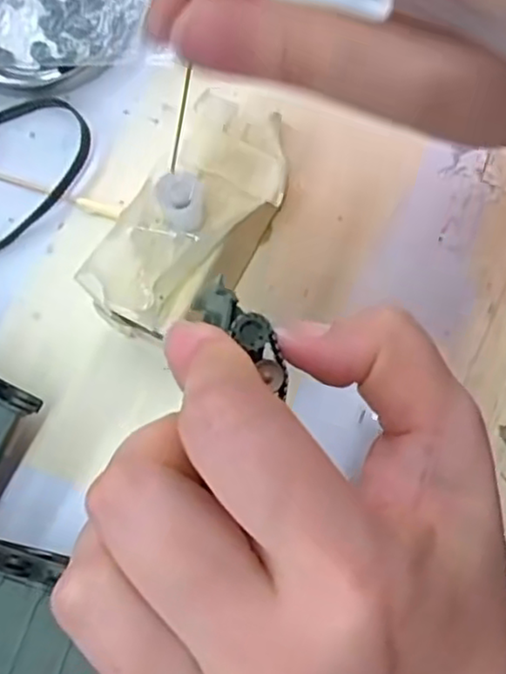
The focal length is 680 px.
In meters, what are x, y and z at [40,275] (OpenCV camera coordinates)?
(-0.078, -0.023, 0.267)

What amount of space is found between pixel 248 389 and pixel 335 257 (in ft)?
0.454

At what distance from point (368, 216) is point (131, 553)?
0.168 m

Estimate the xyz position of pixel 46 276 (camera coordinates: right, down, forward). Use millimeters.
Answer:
(-76, -22, 266)

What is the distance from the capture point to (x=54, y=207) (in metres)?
0.273

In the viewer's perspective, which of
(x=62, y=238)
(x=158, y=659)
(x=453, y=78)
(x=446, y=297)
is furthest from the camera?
(x=62, y=238)

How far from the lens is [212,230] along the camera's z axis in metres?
0.223

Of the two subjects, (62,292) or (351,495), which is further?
(62,292)

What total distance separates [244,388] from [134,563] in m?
0.038

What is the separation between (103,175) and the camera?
27.3cm

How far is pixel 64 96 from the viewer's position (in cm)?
28.4

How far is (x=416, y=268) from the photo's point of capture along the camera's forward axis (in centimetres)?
24.9

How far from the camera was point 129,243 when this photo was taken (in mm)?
228

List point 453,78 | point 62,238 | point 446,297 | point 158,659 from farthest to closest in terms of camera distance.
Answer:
point 62,238 → point 446,297 → point 453,78 → point 158,659

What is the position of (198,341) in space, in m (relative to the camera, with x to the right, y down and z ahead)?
(-0.012, 0.001, 0.154)

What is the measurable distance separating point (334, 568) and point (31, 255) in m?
0.194

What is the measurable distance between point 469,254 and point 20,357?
169mm

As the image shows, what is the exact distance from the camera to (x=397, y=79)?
15.6 cm

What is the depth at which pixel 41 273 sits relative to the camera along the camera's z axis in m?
0.267

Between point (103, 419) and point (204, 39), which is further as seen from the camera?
point (103, 419)

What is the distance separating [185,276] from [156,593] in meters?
0.116

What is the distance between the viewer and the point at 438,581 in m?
0.127

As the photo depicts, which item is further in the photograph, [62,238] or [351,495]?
[62,238]
